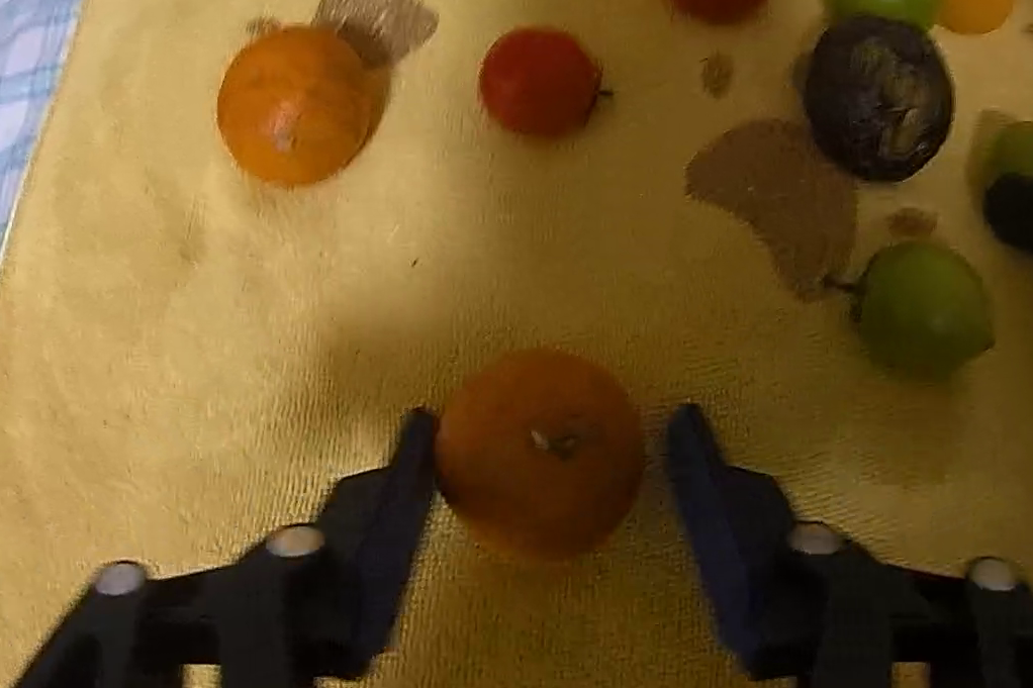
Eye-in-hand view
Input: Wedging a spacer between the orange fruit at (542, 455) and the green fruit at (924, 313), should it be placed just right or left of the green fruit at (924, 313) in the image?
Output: Left.
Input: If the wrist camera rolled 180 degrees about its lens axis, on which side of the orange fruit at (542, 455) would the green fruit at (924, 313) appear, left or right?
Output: Left.
